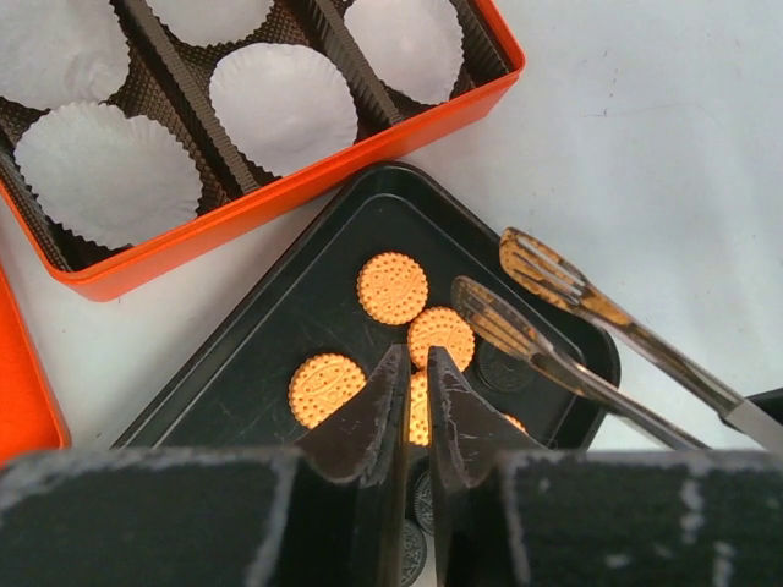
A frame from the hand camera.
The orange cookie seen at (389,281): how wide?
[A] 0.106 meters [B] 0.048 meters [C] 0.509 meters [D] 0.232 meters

[B]

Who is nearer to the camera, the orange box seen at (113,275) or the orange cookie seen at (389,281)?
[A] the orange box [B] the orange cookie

[A]

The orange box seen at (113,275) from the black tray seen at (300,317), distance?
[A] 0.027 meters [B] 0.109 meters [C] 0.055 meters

[B]

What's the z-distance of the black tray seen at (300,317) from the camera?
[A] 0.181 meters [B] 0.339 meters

[B]

